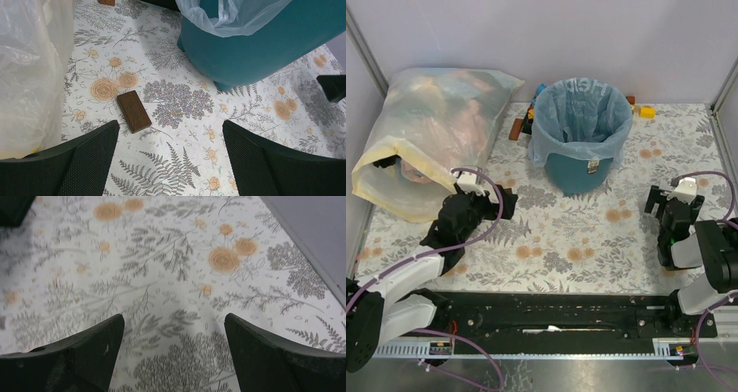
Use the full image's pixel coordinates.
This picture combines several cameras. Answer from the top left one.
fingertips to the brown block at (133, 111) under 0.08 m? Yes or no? no
